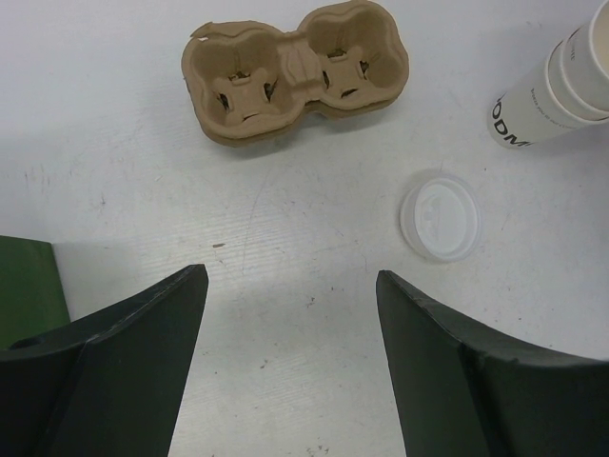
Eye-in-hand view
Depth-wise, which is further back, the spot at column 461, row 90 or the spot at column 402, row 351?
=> My answer is the spot at column 461, row 90.
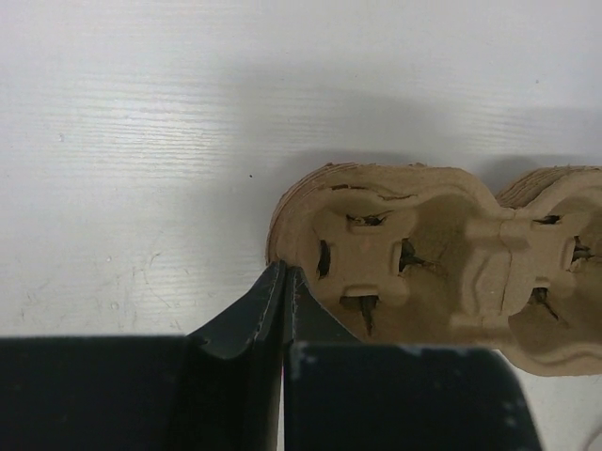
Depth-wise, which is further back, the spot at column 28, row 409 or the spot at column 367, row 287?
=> My answer is the spot at column 367, row 287.
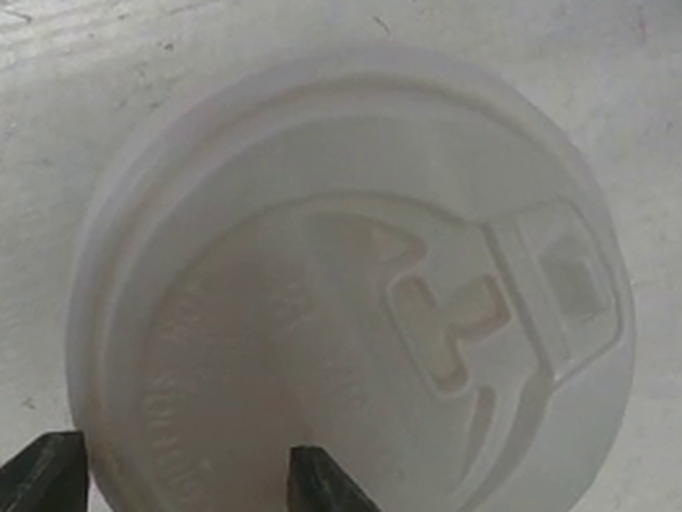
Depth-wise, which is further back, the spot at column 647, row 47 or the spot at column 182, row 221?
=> My answer is the spot at column 647, row 47.
